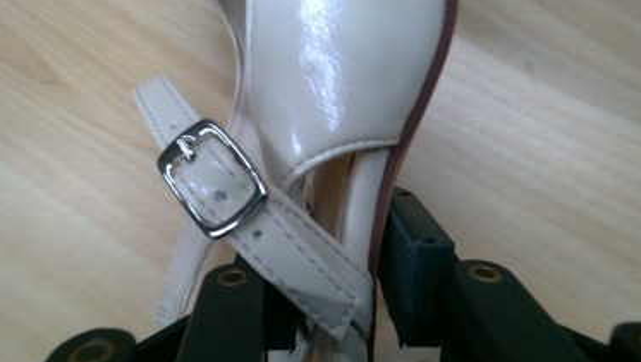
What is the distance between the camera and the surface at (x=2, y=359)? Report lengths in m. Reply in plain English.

Along the camera's viewing axis, the surface at (x=2, y=359) is 0.138 metres out.

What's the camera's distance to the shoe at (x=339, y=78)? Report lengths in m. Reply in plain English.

The shoe at (x=339, y=78) has a depth from the camera of 0.075 metres.

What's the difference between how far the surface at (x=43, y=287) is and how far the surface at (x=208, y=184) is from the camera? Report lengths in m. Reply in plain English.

Along the optical axis, the surface at (x=43, y=287) is offset behind the surface at (x=208, y=184) by 0.066 metres.

